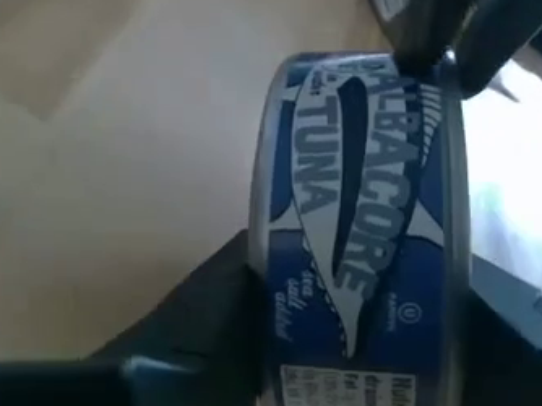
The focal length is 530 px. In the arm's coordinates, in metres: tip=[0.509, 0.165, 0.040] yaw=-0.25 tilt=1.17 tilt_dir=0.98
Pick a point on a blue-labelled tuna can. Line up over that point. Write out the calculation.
Blue-labelled tuna can: at (361, 229)
Spot straight below the gripper: (233, 321)
Offset right in the picture ≈ -0.018 m, ignoring height (the point only appears right of the landing spot because of the viewpoint)
Offset up in the picture ≈ -0.012 m, ignoring height (the point only appears above the landing spot because of the viewpoint)
Picture right, in the arm's axes = (cos(yaw), sin(yaw)) = (cos(-0.25), sin(-0.25)) = (0.969, -0.247)
Picture up, in the arm's axes = (-sin(yaw), cos(yaw)) = (0.247, 0.969)
Move = offset right * picture right + offset up * picture up = -0.018 * (0.969, -0.247) + (-0.012) * (0.247, 0.969) = (-0.020, -0.007) m
New position = tip + move = (0.509, 0.165) + (-0.020, -0.007) = (0.489, 0.158) m
Distance to move = sqrt((-0.020)^2 + (-0.007)^2) = 0.021 m
Lined up to begin with (within 0.02 m)? 0.021 >= 0.02, so no
